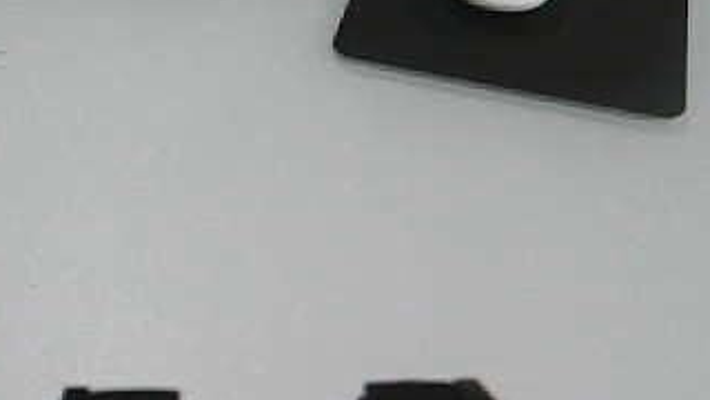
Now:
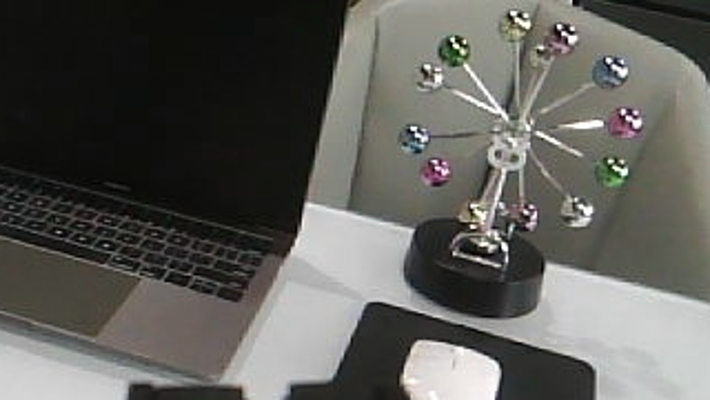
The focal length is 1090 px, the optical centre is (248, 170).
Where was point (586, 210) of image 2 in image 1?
out of view
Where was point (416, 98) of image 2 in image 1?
out of view
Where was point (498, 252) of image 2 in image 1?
out of view
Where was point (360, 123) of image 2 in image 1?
out of view
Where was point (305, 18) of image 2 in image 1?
out of view
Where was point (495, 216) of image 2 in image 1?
out of view
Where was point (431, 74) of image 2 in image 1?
out of view
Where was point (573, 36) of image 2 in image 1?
out of view
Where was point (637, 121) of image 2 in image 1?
out of view
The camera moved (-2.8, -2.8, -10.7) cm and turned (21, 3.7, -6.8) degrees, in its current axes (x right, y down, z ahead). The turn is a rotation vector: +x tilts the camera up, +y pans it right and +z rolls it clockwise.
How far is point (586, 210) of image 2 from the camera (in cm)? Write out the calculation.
In image 1: out of view, so can't triangulate
Estimated depth ≈ 79.3 cm
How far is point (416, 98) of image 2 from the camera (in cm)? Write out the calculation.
In image 1: out of view, so can't triangulate
Estimated depth ≈ 106.2 cm
